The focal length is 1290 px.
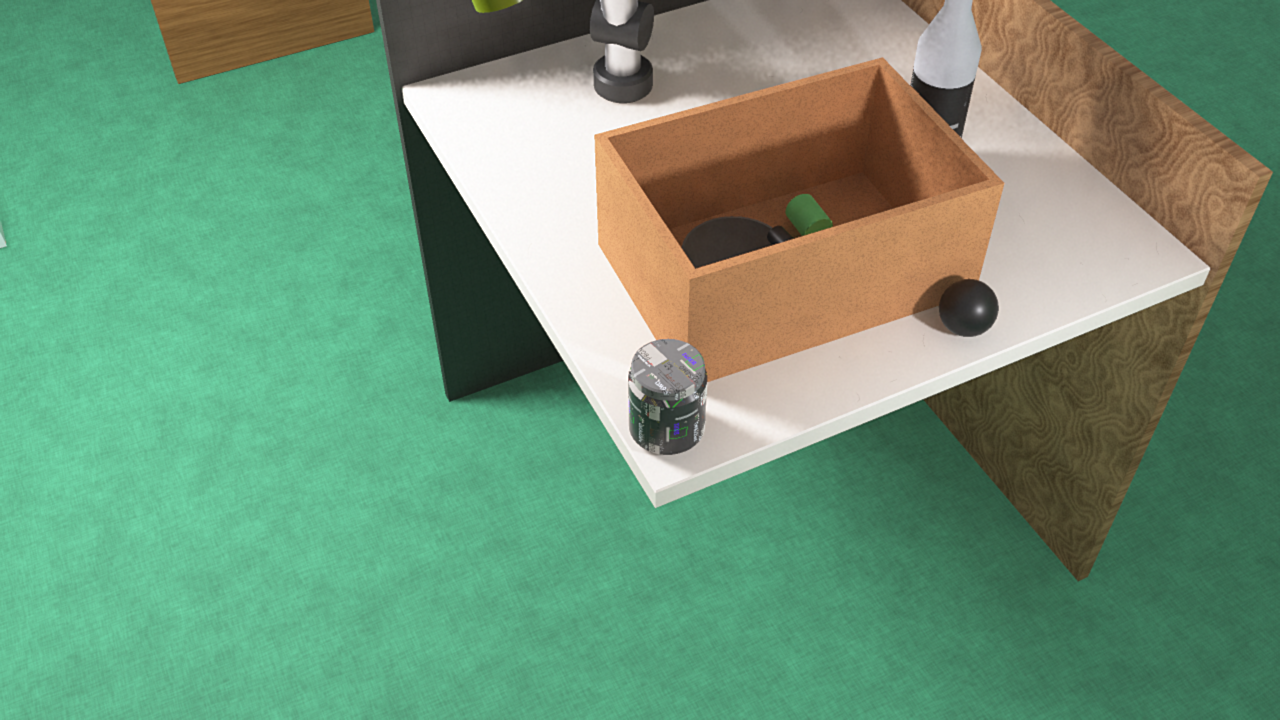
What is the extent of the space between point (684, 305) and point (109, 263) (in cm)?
165.0

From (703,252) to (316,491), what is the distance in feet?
3.123

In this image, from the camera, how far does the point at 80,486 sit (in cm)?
219.8

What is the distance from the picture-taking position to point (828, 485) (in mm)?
2193

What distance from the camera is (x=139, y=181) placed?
108.02 inches

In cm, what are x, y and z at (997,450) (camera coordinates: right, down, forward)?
(59.6, 15.1, 215.1)

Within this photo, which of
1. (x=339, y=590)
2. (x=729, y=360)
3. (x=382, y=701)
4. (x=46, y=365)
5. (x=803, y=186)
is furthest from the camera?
(x=46, y=365)

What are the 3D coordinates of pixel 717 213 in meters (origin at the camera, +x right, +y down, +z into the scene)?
(0.098, -0.185, 1.631)

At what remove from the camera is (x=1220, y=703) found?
6.293 ft

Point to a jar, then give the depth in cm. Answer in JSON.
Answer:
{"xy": [667, 396], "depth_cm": 130.3}

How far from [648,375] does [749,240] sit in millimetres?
329

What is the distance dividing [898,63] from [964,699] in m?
0.942

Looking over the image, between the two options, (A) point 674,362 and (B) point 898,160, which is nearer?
(A) point 674,362

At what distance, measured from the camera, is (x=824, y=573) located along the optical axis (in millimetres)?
2074

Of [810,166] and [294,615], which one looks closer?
[810,166]

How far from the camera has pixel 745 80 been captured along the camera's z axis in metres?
1.831

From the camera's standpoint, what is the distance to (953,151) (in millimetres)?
1469

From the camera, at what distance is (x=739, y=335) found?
55.51 inches
